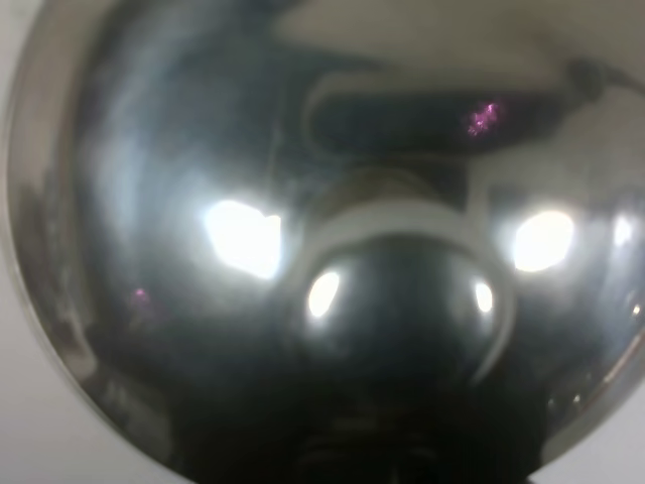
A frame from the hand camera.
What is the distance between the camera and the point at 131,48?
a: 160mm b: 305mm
a
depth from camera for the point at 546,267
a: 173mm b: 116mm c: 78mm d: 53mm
a
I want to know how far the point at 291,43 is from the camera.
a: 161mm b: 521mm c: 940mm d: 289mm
a
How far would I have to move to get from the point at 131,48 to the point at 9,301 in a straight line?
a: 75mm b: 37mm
a
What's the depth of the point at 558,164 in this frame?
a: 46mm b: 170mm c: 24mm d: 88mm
b
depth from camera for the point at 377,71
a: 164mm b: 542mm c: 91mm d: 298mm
a
